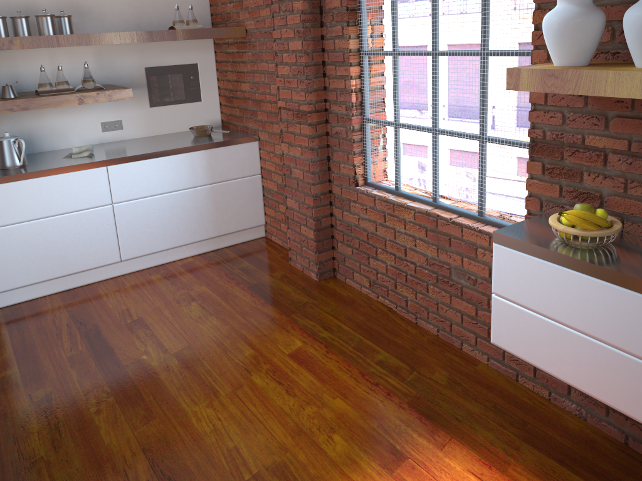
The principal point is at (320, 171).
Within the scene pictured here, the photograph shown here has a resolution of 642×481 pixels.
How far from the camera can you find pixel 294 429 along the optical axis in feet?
7.70

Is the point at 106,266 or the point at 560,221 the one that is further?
the point at 106,266

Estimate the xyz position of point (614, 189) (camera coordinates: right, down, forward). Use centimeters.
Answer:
(107, 7, 201)

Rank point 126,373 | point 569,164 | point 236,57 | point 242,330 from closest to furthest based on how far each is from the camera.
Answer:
point 569,164, point 126,373, point 242,330, point 236,57

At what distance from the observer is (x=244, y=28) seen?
424 cm

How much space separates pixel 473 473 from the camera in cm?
206

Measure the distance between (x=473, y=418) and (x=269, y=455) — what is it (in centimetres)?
87

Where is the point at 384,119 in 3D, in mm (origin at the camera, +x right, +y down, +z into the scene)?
(371, -299, 3219)

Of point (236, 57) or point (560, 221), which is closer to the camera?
point (560, 221)

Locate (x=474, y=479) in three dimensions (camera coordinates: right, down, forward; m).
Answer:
(0.57, 1.14, 2.04)

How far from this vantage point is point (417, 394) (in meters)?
2.53

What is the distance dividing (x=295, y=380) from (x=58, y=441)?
41.7 inches

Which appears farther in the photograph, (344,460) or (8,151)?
(8,151)

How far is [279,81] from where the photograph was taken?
12.1 feet

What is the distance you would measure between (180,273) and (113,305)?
554mm

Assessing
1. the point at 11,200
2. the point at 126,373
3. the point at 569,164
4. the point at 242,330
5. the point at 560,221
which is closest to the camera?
the point at 560,221

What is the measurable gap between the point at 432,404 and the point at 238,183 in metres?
2.43

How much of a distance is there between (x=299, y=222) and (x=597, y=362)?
229 centimetres

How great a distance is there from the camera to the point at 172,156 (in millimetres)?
4046

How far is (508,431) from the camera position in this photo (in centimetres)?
227

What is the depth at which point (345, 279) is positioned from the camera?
146 inches

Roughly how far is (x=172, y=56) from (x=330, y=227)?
209cm

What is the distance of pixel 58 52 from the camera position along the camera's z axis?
4.16 m
